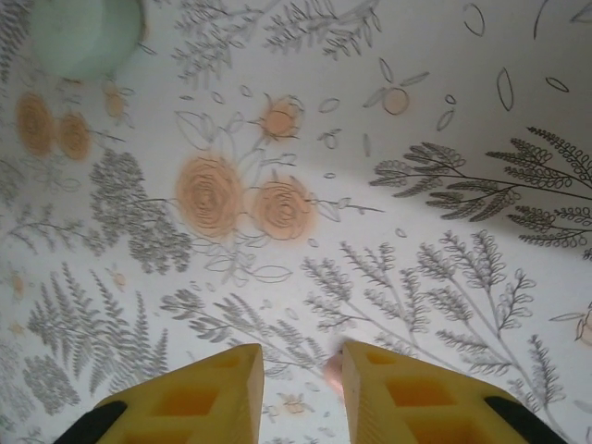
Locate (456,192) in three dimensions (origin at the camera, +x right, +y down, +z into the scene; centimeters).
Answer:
(5.6, -1.0, 12.7)

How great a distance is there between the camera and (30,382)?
0.301 meters

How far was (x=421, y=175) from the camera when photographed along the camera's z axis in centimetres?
13.1

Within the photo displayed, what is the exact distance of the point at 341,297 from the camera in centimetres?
15.5

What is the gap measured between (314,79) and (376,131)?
0.108 feet

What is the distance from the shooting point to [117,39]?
0.165 m

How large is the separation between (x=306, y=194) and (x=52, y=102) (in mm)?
179

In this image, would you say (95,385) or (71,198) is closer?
(71,198)

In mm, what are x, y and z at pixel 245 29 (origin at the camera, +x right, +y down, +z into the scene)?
(-22, -82, 152)

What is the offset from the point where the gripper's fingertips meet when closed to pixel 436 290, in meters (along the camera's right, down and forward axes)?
(0.051, -0.009, 0.043)

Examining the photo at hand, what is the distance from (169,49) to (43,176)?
0.136 meters

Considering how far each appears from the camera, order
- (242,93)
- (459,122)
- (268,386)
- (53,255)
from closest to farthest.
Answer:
(459,122) < (242,93) < (268,386) < (53,255)

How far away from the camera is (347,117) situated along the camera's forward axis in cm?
13.9

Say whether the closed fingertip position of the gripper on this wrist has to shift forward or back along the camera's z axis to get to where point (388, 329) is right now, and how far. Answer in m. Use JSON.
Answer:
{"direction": "forward", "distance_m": 0.055}

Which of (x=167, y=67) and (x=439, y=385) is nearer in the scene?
(x=439, y=385)

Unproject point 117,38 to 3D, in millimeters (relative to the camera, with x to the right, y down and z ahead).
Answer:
(-84, -85, 165)

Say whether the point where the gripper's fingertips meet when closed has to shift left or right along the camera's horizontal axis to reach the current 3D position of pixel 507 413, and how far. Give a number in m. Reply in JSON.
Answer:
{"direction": "right", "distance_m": 0.033}

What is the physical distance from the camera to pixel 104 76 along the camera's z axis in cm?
19.4

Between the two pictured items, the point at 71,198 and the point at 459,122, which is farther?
the point at 71,198

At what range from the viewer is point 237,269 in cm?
17.8

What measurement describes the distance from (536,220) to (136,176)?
0.615 ft

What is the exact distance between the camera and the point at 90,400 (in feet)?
0.865

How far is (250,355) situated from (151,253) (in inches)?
5.61

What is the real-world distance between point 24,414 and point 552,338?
1.331ft

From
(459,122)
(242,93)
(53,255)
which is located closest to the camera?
(459,122)

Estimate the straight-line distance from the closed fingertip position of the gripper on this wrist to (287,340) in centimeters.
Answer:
8.2

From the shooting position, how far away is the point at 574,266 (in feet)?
0.378
